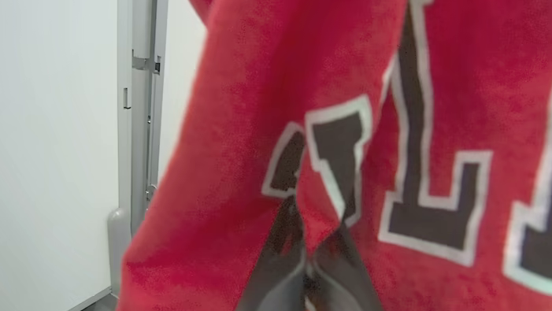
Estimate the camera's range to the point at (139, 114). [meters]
0.737 m.
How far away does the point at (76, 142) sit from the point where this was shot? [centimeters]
58.9 cm.
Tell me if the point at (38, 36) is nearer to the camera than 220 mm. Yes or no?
No.
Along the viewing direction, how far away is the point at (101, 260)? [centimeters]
70.8 cm.
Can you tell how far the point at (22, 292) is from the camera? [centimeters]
58.7 cm.
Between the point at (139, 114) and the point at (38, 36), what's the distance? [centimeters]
25.5 cm.
